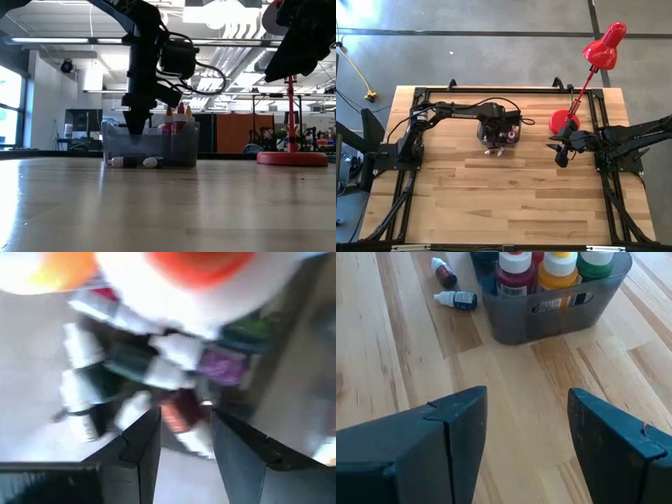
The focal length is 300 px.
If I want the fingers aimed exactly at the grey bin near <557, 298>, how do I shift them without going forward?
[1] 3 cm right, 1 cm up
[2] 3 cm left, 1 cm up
1
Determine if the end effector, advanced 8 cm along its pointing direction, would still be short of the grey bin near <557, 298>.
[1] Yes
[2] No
1
